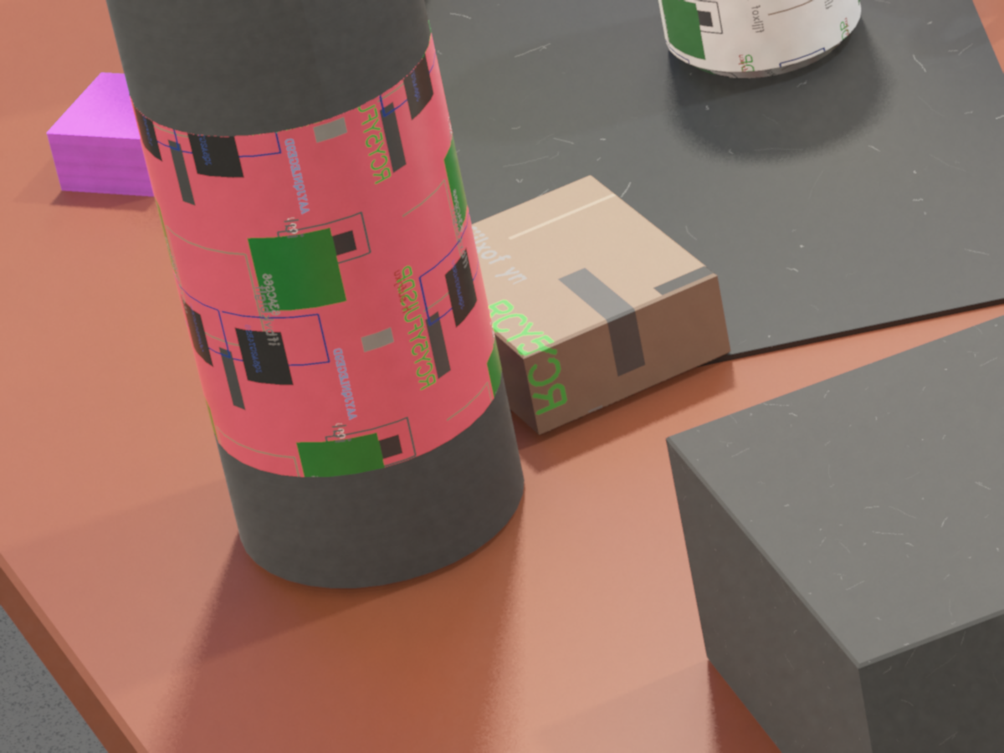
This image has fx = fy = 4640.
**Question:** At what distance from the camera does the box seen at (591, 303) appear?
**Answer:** 1.42 metres

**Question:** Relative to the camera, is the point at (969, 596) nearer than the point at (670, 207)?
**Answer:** yes

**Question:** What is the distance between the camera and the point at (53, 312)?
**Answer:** 1.54 metres

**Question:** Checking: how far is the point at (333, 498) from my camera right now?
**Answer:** 1.35 metres

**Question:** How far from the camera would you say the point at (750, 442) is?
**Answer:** 1.26 metres

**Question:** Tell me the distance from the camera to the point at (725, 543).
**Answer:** 1.25 metres

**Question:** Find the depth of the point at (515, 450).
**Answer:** 1.39 metres

